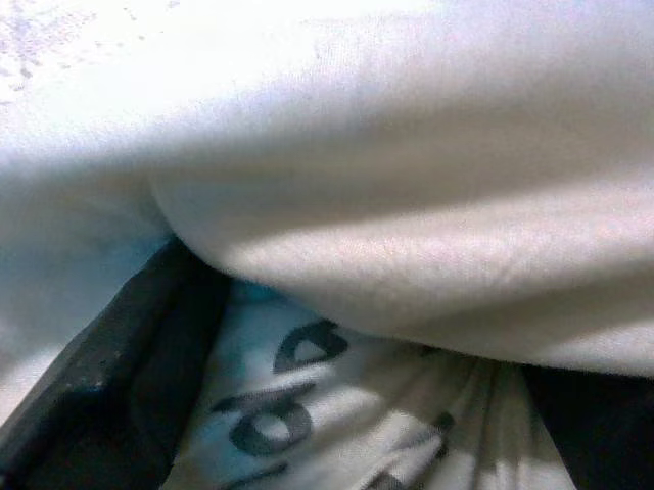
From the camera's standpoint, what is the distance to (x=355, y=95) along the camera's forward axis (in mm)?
54

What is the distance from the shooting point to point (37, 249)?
8.1 centimetres

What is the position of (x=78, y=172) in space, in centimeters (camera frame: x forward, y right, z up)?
(6.2, -3.8, 1.1)

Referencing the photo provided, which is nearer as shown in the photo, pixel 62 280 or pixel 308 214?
pixel 308 214

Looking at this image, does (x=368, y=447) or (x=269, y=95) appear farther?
(x=368, y=447)

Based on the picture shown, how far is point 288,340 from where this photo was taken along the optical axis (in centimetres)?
8.0

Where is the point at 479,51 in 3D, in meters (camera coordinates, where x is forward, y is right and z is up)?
(0.055, 0.020, 0.025)

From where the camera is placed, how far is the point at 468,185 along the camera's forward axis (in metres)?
0.059

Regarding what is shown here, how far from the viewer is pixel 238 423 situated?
74 mm

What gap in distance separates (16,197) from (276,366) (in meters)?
0.052

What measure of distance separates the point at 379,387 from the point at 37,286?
7.2 cm

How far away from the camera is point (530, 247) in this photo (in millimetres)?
55

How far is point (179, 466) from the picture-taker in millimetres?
72

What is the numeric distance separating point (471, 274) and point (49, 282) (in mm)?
82

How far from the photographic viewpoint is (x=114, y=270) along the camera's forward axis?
0.084 m

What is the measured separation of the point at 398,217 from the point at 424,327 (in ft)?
0.053

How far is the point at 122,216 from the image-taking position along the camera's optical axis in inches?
2.88

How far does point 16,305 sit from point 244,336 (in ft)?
0.159

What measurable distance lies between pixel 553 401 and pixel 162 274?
2.78 inches

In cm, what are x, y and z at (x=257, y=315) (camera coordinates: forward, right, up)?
(8.3, -1.4, -1.4)
